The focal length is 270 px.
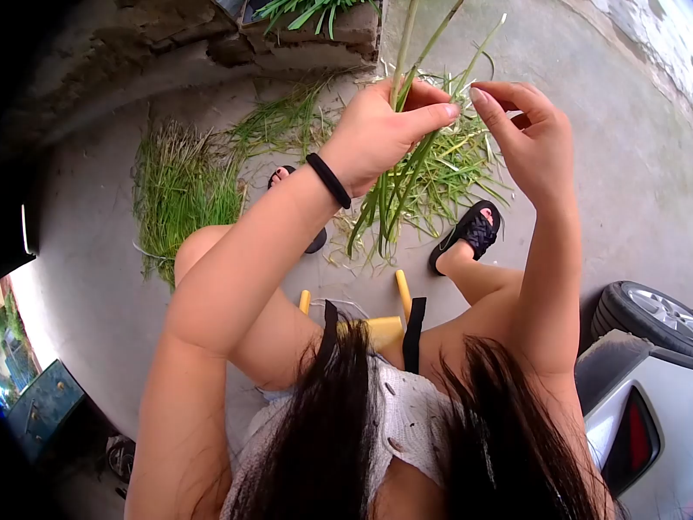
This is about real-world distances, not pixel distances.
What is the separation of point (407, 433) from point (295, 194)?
0.761 feet

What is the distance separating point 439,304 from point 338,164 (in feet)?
2.289

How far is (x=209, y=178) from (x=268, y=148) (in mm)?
222

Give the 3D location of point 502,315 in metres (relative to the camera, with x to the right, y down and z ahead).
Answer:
(0.197, 0.073, 0.292)

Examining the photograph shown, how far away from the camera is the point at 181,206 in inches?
28.72

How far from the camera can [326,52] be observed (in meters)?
0.503

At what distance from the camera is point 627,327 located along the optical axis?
391 mm

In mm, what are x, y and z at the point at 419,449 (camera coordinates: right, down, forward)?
(58, 168, 183)

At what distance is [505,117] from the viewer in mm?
155

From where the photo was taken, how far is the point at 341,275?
77.7cm

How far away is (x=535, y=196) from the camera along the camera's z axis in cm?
16.4

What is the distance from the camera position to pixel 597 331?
0.563m

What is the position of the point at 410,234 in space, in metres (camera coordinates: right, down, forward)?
(0.178, -0.072, 0.727)

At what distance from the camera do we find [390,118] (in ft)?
0.535

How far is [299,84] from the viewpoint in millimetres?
617
